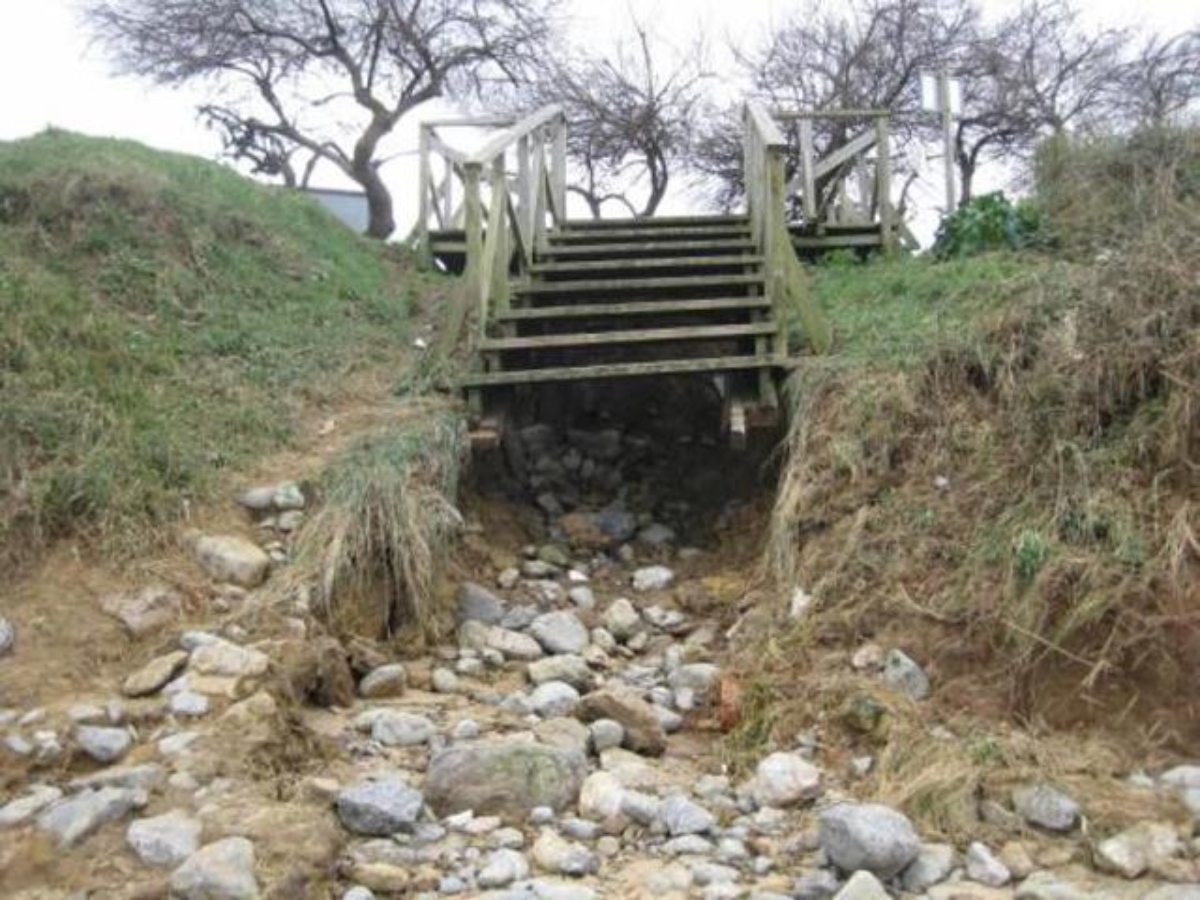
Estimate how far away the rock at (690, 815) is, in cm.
291.0
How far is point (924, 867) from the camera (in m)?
2.633
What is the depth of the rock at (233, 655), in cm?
338.7
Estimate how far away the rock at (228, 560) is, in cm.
394.1
